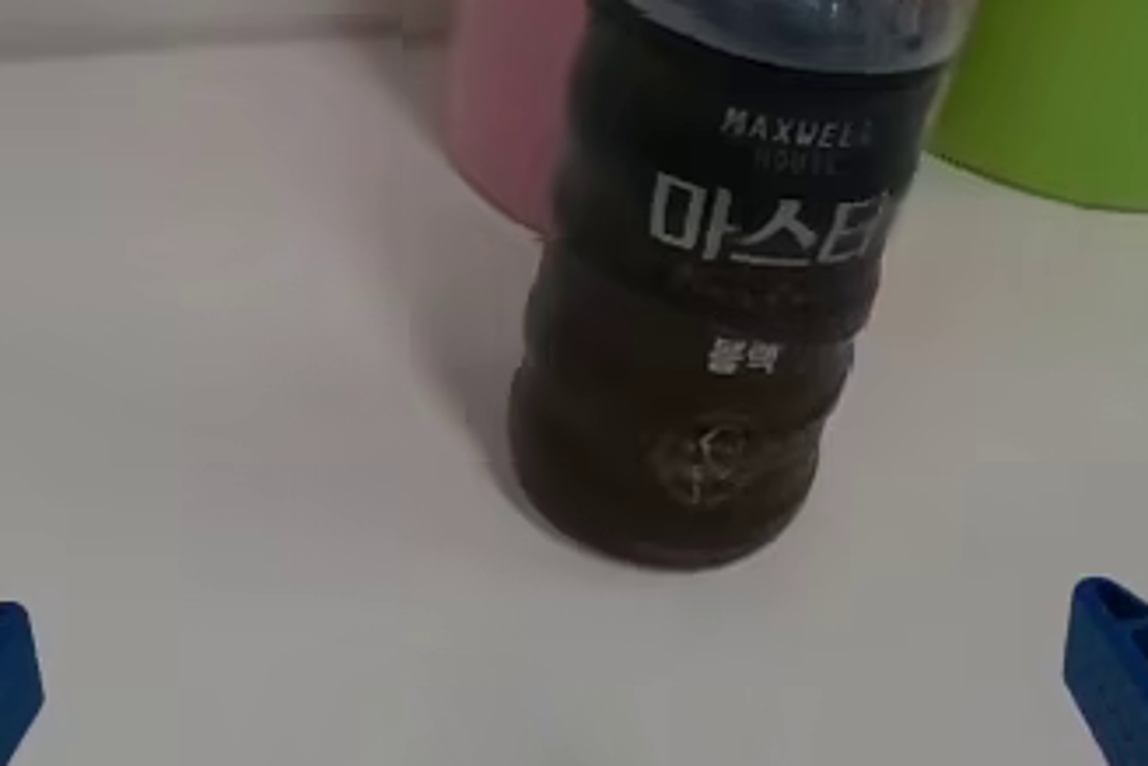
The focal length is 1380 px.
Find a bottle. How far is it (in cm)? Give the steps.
Location: (754, 78)
Opposite edges: (586, 30), (921, 141)
Apparent size = √((921 - 586)² + (141 - 30)²) = 353 px
Actual size ≈ 6.3 cm
Depth = focal length · actual size / apparent size = 1380 · 6.3 / 353 = 24.6 cm
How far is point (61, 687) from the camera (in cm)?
24.1
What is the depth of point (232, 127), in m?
0.421
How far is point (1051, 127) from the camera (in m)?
0.443
